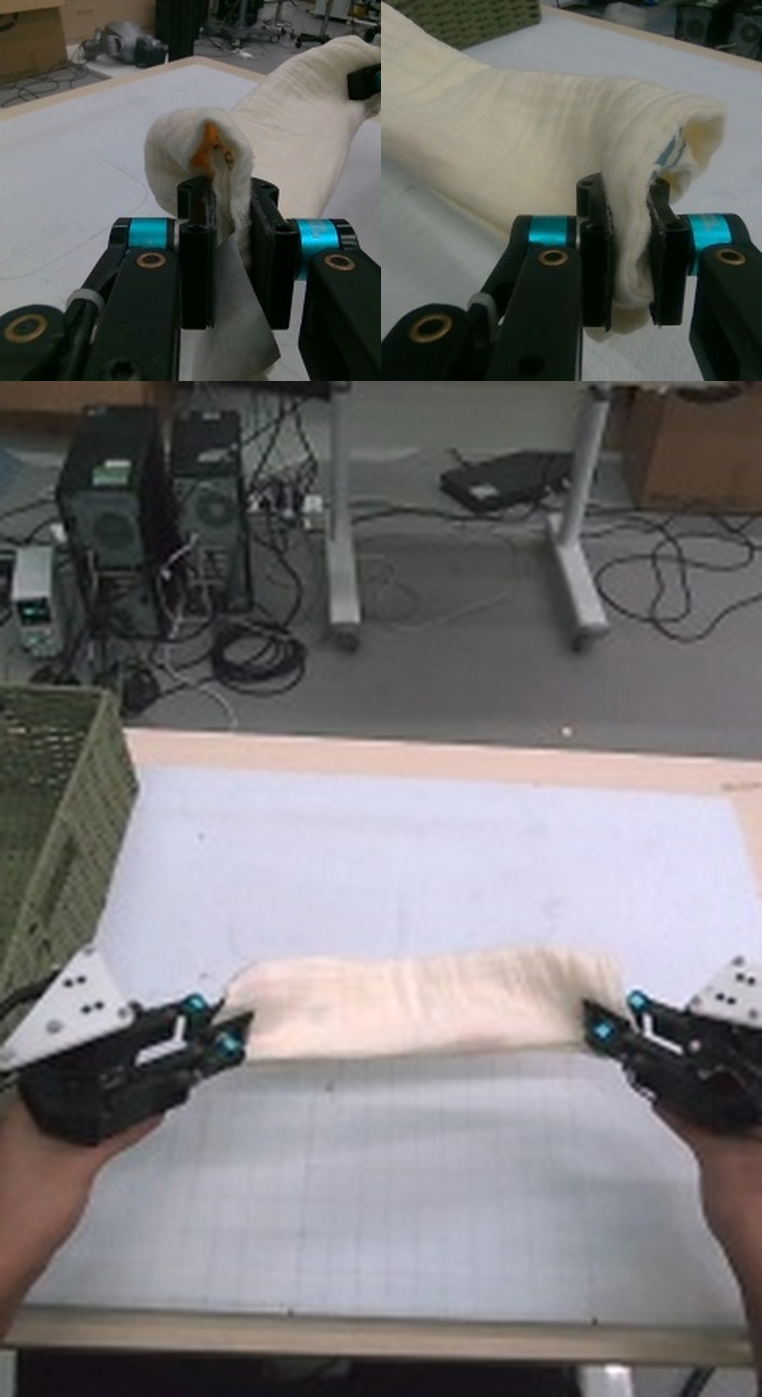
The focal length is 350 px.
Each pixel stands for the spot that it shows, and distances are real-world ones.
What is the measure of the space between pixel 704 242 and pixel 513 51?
424 millimetres

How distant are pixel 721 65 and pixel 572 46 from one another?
184mm

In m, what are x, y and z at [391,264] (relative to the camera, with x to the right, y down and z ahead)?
(-0.108, 0.044, 0.210)

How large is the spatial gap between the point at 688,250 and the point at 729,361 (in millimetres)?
24

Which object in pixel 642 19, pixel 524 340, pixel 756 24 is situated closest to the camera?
pixel 524 340

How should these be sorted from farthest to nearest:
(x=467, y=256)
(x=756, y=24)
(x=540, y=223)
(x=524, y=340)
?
(x=756, y=24) > (x=467, y=256) > (x=540, y=223) > (x=524, y=340)

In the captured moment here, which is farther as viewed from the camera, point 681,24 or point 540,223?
point 681,24

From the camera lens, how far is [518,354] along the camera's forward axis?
46 mm

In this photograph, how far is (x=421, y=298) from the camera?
0.627 feet

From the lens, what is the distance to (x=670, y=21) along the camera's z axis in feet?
8.05

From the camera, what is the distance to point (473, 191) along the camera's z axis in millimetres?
160

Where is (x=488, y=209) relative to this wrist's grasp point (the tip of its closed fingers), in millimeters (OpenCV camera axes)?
(-51, 2, 46)

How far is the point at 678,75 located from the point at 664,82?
0.02 metres

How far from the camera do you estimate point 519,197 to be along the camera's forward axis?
0.507ft

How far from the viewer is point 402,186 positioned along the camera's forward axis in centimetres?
26.2

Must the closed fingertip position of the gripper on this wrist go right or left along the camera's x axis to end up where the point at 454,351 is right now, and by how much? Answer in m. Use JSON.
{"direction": "left", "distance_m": 0.029}

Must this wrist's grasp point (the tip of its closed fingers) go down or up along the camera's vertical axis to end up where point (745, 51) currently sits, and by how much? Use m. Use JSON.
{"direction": "up", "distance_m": 0.640}

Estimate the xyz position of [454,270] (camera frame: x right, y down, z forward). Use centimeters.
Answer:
(-6.8, 4.7, 20.3)

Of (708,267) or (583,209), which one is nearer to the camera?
(708,267)

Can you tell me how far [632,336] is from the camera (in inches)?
6.60

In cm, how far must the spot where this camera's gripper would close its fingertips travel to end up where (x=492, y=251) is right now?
12.0

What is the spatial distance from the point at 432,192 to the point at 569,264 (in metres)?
0.21

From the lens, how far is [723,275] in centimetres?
6.2

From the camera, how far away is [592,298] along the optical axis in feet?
0.26

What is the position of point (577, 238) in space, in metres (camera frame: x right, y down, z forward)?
(0.001, 0.011, 0.081)

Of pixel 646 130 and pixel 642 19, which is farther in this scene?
pixel 642 19

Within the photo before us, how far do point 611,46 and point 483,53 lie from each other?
165 mm
